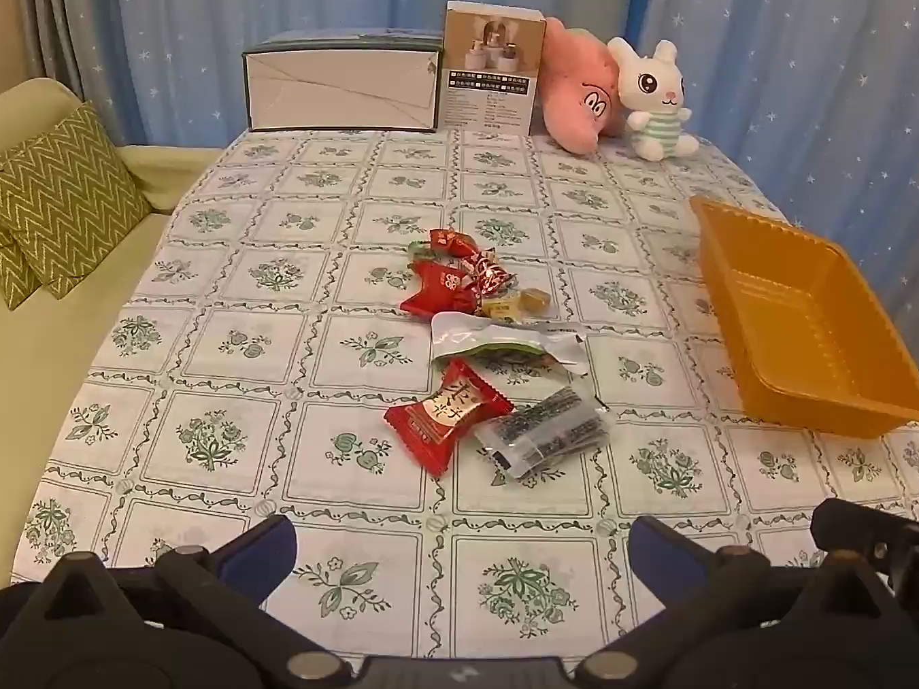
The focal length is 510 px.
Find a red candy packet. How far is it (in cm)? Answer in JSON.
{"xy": [428, 425], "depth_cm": 30.5}
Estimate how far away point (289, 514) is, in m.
0.283
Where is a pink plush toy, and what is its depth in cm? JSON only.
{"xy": [579, 72], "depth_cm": 61.1}
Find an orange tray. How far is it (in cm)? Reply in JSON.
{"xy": [817, 355], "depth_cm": 42.6}
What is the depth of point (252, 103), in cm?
59.2
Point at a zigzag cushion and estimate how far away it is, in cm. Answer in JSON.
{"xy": [62, 192], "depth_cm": 82.3}
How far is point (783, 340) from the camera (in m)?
0.431
